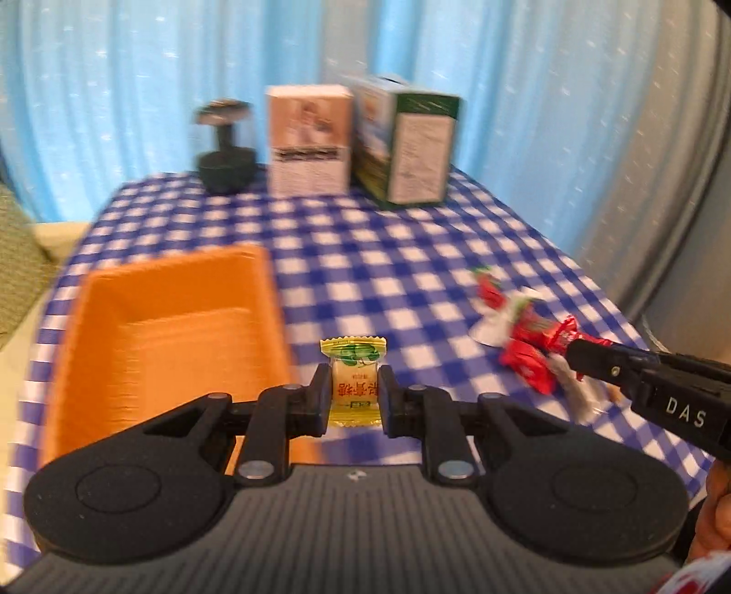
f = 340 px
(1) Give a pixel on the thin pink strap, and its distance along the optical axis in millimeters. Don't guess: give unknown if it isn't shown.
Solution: unknown
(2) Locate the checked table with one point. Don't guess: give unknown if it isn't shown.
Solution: <411, 274>
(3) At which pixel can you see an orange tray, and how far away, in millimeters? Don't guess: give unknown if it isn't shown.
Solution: <270, 297>, 304 mm
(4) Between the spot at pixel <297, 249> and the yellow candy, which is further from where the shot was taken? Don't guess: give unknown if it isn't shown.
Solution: spot at pixel <297, 249>
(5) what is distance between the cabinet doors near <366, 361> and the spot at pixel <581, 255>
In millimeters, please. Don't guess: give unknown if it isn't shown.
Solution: unknown
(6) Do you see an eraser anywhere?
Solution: No
